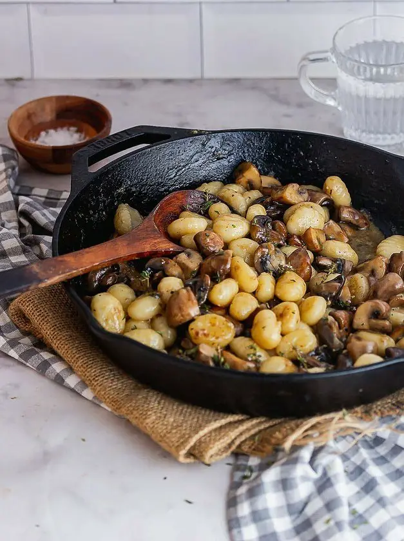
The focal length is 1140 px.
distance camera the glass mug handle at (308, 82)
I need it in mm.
1101
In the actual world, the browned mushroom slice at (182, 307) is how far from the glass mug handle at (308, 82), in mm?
360
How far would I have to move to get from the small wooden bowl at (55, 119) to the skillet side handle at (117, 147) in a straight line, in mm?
176
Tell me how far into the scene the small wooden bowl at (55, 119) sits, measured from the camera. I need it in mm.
1124
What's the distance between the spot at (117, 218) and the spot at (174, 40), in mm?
320
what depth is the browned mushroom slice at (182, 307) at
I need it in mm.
834
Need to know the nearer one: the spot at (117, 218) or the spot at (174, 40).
spot at (117, 218)
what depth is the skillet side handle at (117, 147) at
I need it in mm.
970
